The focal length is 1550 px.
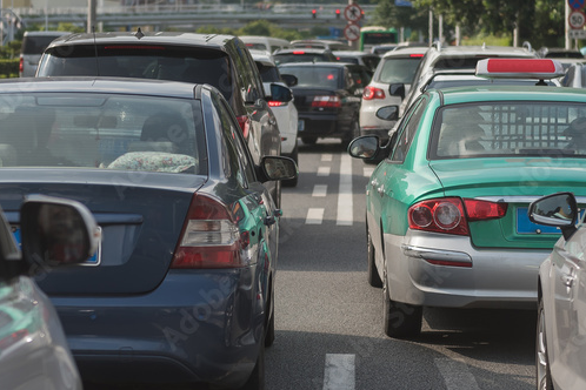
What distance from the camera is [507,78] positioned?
14.3m

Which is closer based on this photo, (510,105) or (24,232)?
(24,232)

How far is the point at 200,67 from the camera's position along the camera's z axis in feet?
37.5

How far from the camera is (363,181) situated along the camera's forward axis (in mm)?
20327

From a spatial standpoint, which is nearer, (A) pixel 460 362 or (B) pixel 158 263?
(B) pixel 158 263

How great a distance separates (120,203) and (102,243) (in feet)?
0.55

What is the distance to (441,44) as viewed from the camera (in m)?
22.6

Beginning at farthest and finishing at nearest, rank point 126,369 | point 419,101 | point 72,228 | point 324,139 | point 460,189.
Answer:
point 324,139 > point 419,101 > point 460,189 > point 126,369 > point 72,228

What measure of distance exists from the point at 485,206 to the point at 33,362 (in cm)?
510

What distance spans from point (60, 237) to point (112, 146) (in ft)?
10.9

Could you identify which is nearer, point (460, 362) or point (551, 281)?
point (551, 281)

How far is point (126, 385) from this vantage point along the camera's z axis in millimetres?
6114

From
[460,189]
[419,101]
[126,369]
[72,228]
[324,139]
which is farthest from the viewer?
[324,139]

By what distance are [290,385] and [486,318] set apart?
8.10 feet

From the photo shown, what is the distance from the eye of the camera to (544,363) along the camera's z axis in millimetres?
6230

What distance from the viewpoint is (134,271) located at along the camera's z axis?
19.4 feet

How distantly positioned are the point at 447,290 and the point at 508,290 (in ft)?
1.04

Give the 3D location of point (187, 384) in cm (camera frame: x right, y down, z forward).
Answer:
(-41, 74, 607)

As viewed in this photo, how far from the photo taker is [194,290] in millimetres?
5915

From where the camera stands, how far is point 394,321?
877cm

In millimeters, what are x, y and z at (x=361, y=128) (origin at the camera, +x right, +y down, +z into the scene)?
(1110, -1072, 24934)

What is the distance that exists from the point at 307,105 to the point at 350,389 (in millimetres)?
19144

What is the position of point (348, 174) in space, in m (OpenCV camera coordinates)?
(0.78, -0.29, 21.46)
